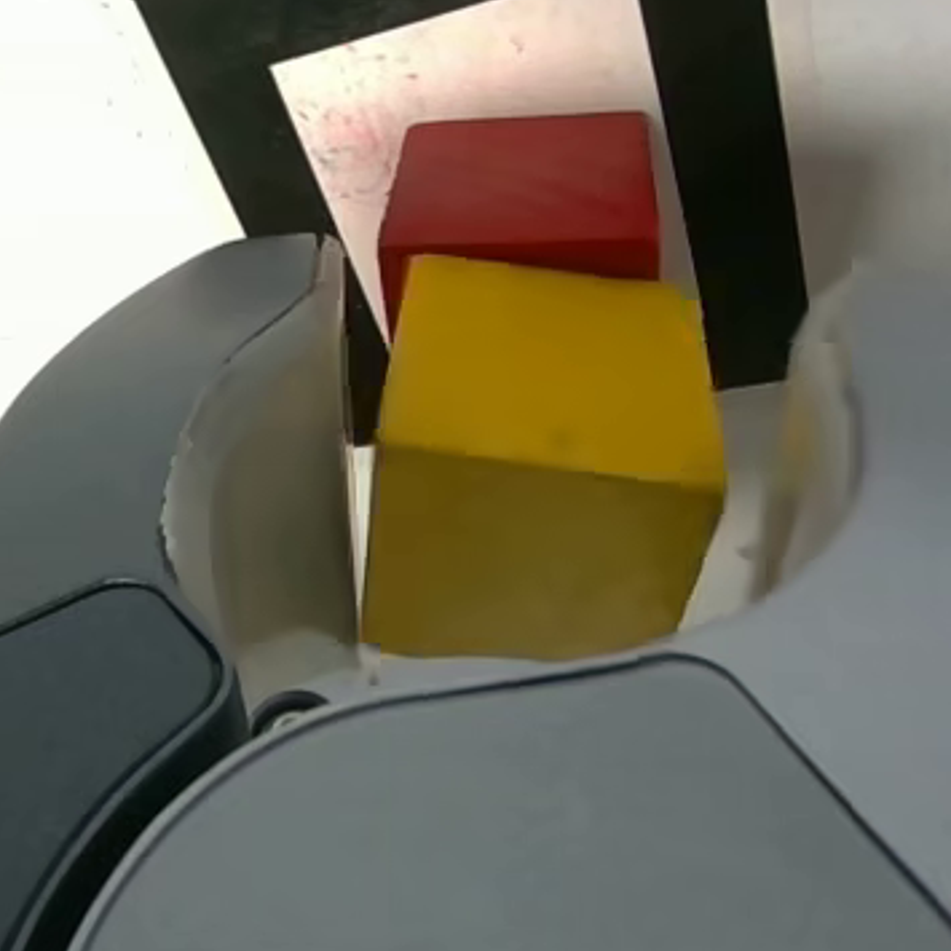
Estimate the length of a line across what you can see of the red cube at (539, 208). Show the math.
Actual span ≈ 4.1 cm
Edges: (382, 228), (655, 194)
Span in the image = √((655 − 382)² + (228 − 194)²) = 275 px
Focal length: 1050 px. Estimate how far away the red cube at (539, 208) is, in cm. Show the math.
Depth = focal length × actual span / span in the image = 1050 × 4.1 / 275 = 15.7 cm
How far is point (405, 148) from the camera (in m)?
0.175
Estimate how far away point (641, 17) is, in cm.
16.4
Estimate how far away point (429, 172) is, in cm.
16.7
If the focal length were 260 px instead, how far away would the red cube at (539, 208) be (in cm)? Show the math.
Depth = focal length × actual span / span in the image = 260 × 4.1 / 275 = 3.9 cm
